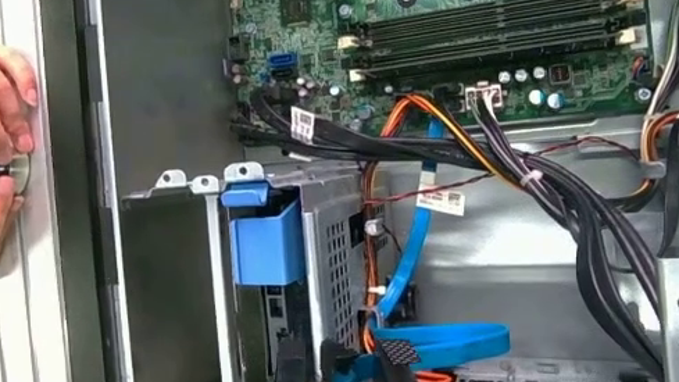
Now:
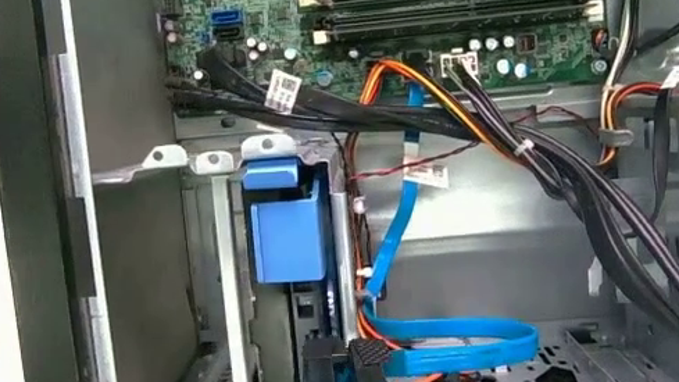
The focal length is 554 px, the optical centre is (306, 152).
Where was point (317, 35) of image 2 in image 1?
[352, 73]
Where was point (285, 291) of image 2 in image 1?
[262, 293]
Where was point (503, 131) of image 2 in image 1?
[510, 161]
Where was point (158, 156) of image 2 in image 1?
[167, 178]
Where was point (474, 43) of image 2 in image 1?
[503, 76]
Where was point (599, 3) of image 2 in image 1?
[635, 30]
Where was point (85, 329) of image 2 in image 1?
[109, 310]
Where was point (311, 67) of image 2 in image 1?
[355, 102]
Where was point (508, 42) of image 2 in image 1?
[539, 73]
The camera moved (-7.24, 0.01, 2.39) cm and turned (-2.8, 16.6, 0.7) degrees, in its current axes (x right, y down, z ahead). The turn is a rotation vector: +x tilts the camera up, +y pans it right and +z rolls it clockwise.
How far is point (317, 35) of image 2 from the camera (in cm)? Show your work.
Match in image 1: (352, 73)
Lens distortion: small
Corrected for the turn = (352, 73) rotated by (2.8, -16.6, -0.7) degrees = (188, 44)
Parallax in x = 188 − 317 = -129 px
Pixels from centre = 188 − 306 = -118 px
Depth = (focal length × move right − pixels from centre × move ahead) ÷ parallax = (554 × (-7.24) − (-118) × 2.39) ÷ (-129) = (-4010.96 − (-282.02)) ÷ (-129) = -3728.94 ÷ (-129) = 28.9 cm
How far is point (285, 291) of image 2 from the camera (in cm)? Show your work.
Match in image 1: (262, 293)
Lens distortion: small
Corrected for the turn = (262, 293) rotated by (2.8, -16.6, -0.7) degrees = (95, 274)
Parallax in x = 95 − 285 = -190 px
Pixels from centre = 95 − 306 = -211 px
Depth = (focal length × move right − pixels from centre × move ahead) ÷ parallax = (554 × (-7.24) − (-211) × 2.39) ÷ (-190) = (-4010.96 − (-504.29)) ÷ (-190) = -3506.67 ÷ (-190) = 18.5 cm
